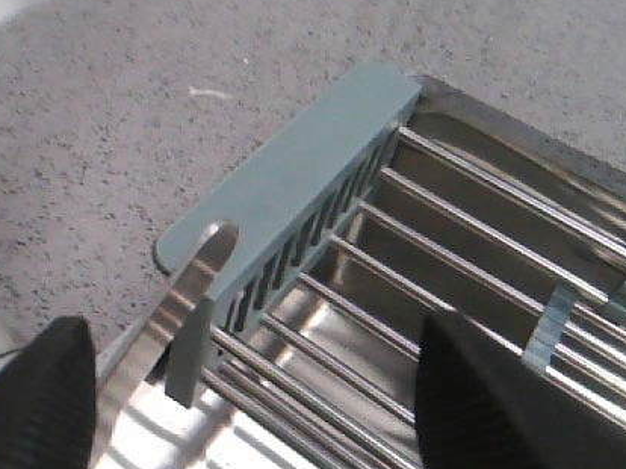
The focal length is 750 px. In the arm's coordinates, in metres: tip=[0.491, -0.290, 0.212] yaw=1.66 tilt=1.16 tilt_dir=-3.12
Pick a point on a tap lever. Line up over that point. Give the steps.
Tap lever: at (179, 310)
Spot straight below the gripper: below the image
Error right in the image ~ -0.008 m
Error up in the image ~ 0.052 m
Image right, in the arm's axes = (cos(yaw), sin(yaw)) = (cos(1.66), sin(1.66)) = (-0.089, 0.996)
Image up, in the arm's axes = (-sin(yaw), cos(yaw)) = (-0.996, -0.089)
Move = error right * image right + error up * image up = -0.008 * (-0.089, 0.996) + 0.052 * (-0.996, -0.089) = (-0.051, -0.013) m
New position = tip + move = (0.491, -0.290) + (-0.051, -0.013) = (0.440, -0.303) m
Length of the move = sqrt((-0.051)**2 + (-0.013)**2) = 0.053 m
Lined up to begin with (within 0.02 m)? 0.053 >= 0.02, so no
